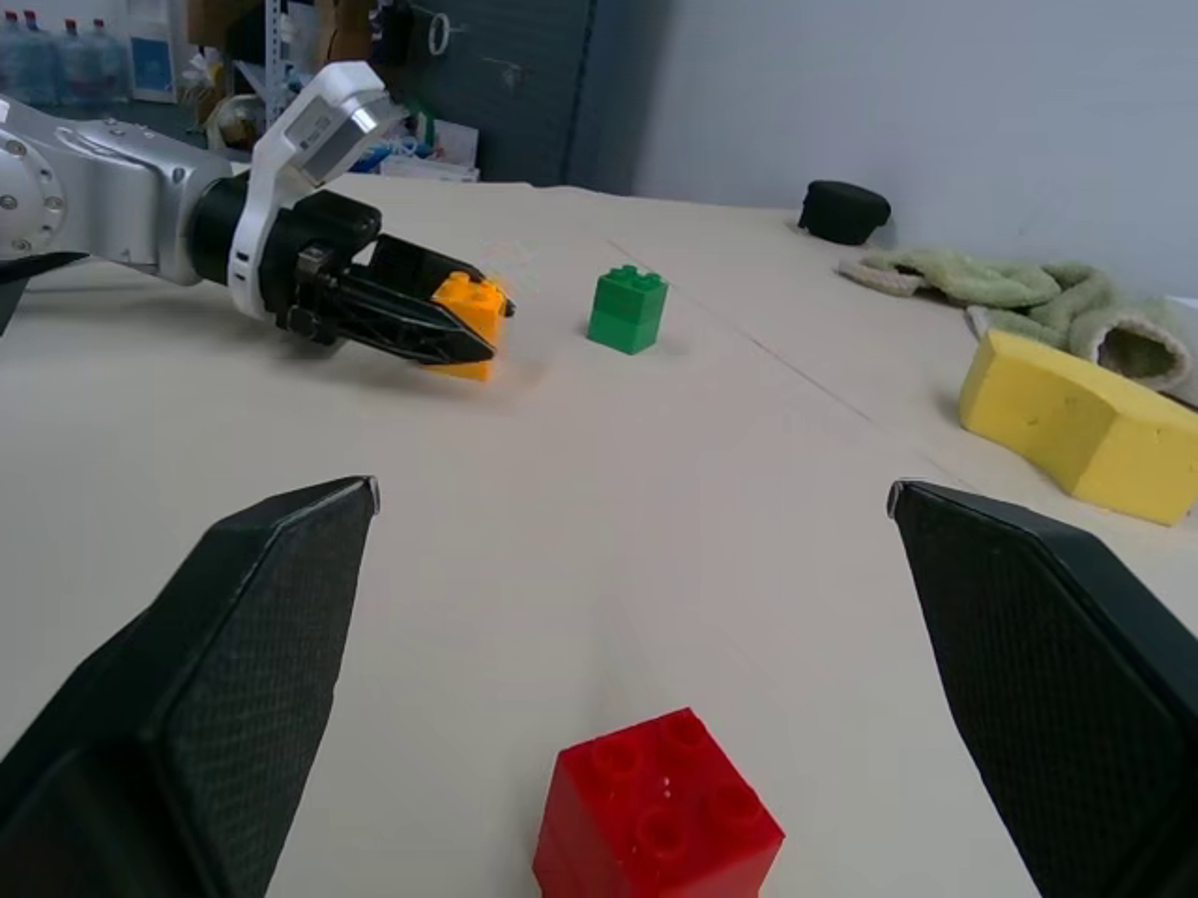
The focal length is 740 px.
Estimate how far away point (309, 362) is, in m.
0.331
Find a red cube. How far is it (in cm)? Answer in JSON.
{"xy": [650, 812], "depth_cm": 12.6}
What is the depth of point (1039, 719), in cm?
6.9
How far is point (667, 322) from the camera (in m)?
0.467
